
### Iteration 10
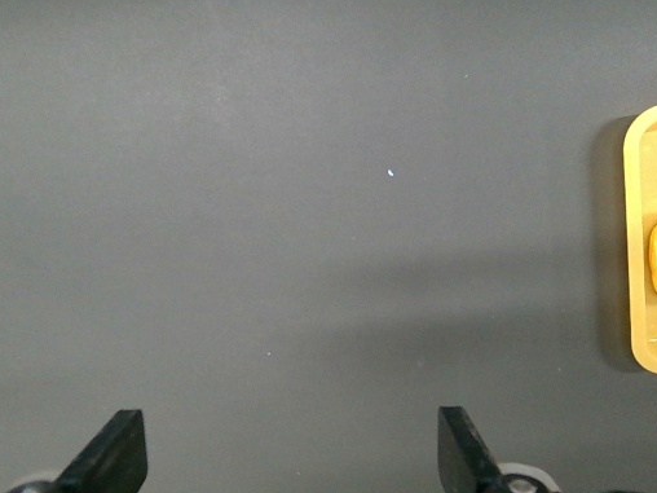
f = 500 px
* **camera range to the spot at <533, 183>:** 49.3 centimeters
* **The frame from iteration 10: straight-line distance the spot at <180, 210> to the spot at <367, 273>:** 20.0 centimeters

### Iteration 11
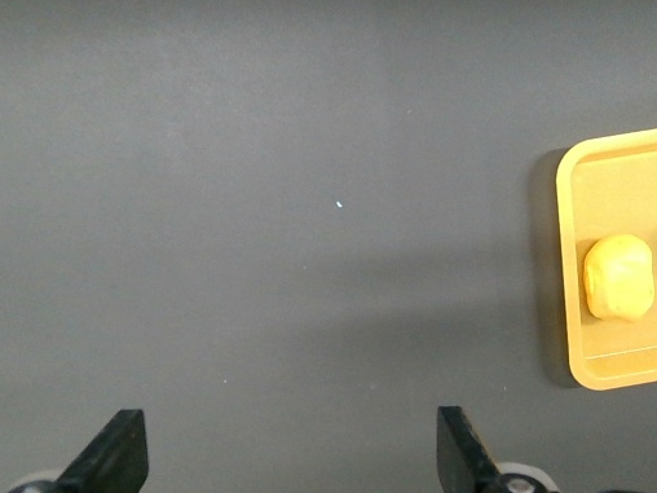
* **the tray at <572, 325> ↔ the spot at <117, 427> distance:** 49.8 centimeters
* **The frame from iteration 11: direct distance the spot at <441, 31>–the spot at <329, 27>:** 10.9 centimeters
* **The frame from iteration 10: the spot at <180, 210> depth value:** 50.4 centimeters
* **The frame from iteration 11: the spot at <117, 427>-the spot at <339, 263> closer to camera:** the spot at <117, 427>
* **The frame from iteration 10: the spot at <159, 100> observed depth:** 48.5 centimeters
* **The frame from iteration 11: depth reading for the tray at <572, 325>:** 52.2 centimeters
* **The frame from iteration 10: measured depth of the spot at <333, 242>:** 50.7 centimeters
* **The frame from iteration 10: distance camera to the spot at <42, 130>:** 49.1 centimeters
